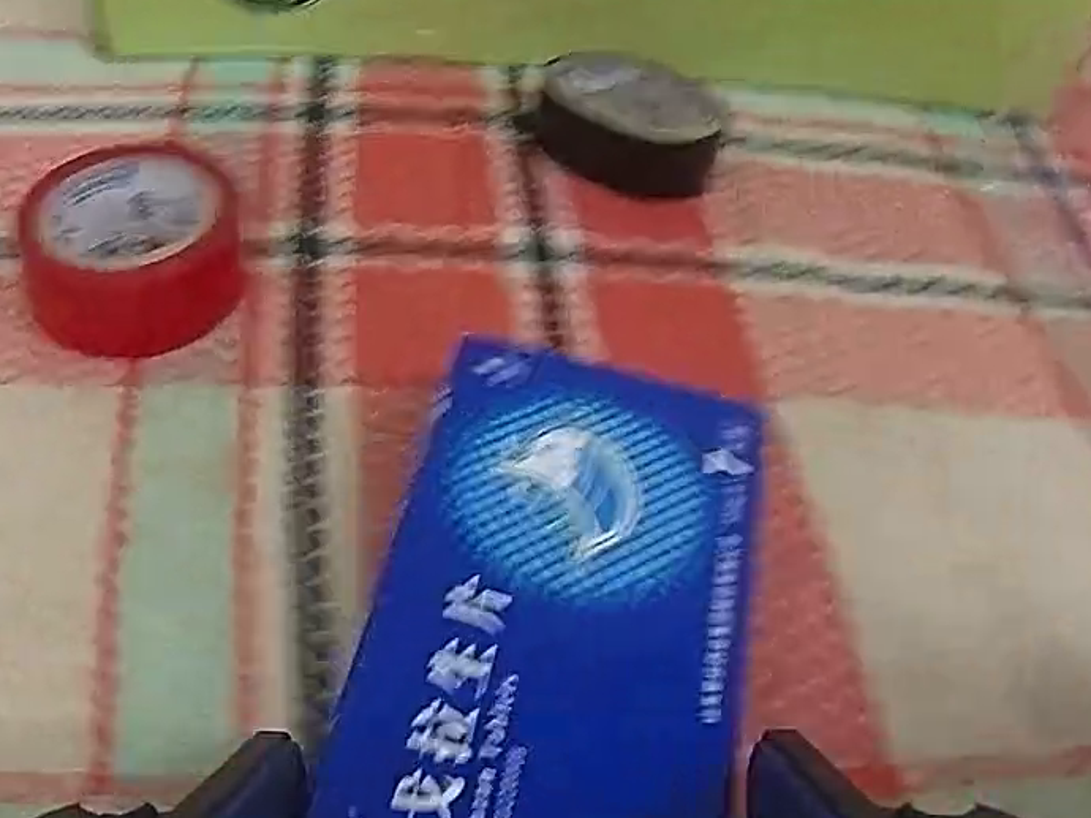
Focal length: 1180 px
Could you say which is larger in real life, the black tape roll at pixel (633, 119) or the blue medicine box at pixel (544, 663)?
Answer:
the blue medicine box
Is the blue medicine box at pixel (544, 663) supposed to come closer to the camera or go farther from the camera to get to the black tape roll at pixel (633, 119)?
Answer:
farther
The blue medicine box at pixel (544, 663) doesn't move. Which direction in the frame, up or down, does the red tape roll at pixel (133, 252) have to travel to reach it?
Answer:
down
Along the camera's axes, how far is it from the red tape roll at pixel (133, 252) to the black tape roll at pixel (633, 119) in each of left/right, up/down and forward/back?
Answer:
right 3.9 inches; up 1.5 inches; forward 2.0 inches
quick one: does the blue medicine box at pixel (544, 663) move right or left to get to the red tape roll at pixel (133, 252)?
Answer:
left
